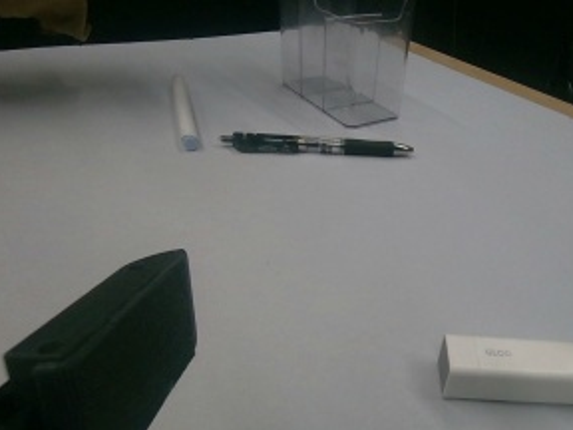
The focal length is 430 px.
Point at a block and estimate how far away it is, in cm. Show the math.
Position in the image: (522, 367)
Opposite edges: (541, 404), (544, 340)
Size in pixels = sqrt((544 - 541)^2 + (404 - 340)^2) = 64 px
Physical size ≈ 2.5 cm
Distance = focal length * physical size / size in pixels = 430 * 2.5 / 64 = 16.8 cm
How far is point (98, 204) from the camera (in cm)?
26.4
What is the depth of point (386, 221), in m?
0.270
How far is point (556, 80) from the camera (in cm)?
172.3
